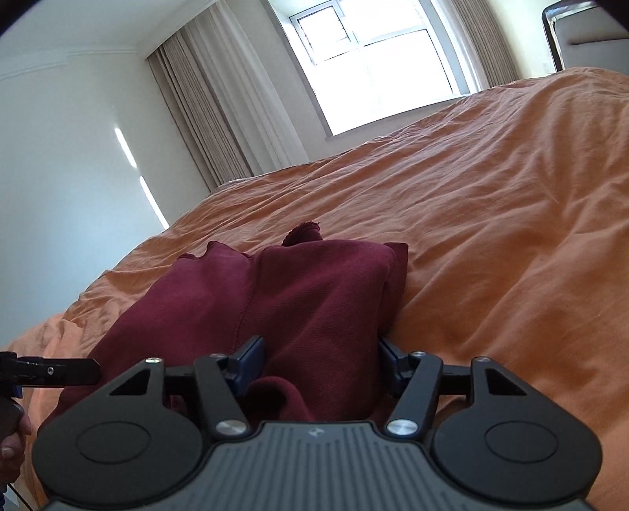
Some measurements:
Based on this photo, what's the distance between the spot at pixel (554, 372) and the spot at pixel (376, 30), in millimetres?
3586 mm
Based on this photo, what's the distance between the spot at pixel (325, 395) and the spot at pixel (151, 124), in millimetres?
3063 mm
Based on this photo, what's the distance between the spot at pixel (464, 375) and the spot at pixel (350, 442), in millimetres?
50 mm
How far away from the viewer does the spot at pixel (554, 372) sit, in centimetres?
8.0 cm
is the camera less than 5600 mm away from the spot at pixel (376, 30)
yes
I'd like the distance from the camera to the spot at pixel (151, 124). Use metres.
2.229 m
